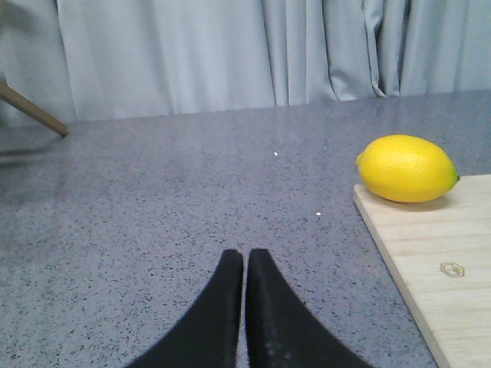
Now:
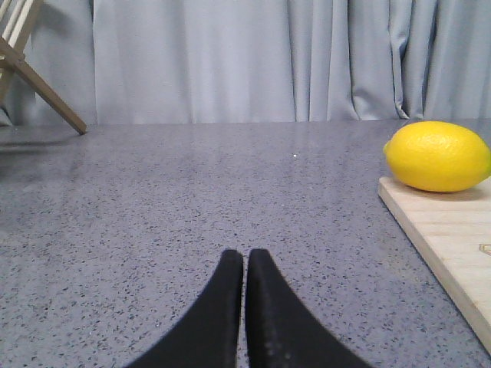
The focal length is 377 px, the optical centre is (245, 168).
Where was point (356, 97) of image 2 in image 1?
[333, 78]
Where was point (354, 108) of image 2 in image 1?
[332, 88]
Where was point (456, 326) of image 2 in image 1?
[417, 348]
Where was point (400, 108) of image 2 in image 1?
[377, 87]
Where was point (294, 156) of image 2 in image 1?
[275, 154]
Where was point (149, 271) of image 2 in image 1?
[147, 306]
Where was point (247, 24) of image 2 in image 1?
[220, 11]
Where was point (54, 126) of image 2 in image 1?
[33, 127]
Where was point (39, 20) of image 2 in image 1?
[3, 20]
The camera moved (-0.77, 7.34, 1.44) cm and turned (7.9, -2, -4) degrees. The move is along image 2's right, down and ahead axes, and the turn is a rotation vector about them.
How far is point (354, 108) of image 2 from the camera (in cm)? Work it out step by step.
In image 1: (332, 88)
Lens distortion: small
Corrected for the turn = (332, 88) rotated by (-7.9, 2, 4) degrees = (348, 147)
Disparity in y = 147 − 108 = 39 px
Pixels from centre = 147 − 168 = -21 px
Depth = (focal length × move down − pixels from centre × move ahead) ÷ disparity = (377 × 7.34 − (-21) × 1.44) ÷ 39 = (2767.18 − (-30.24)) ÷ 39 = 2797.42 ÷ 39 = 71.7 cm
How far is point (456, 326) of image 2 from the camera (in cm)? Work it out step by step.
In image 1: (417, 348)
Lens distortion: small
Corrected for the turn = (417, 348) rotated by (-7.9, 2, 4) degrees = (432, 434)
Disparity in y = 434 − 326 = 108 px
Pixels from centre = 434 − 168 = 266 px
Depth = (focal length × move down − pixels from centre × move ahead) ÷ disparity = (377 × 7.34 − 266 × 1.44) ÷ 108 = (2767.18 − 383.04) ÷ 108 = 2384.14 ÷ 108 = 22.1 cm
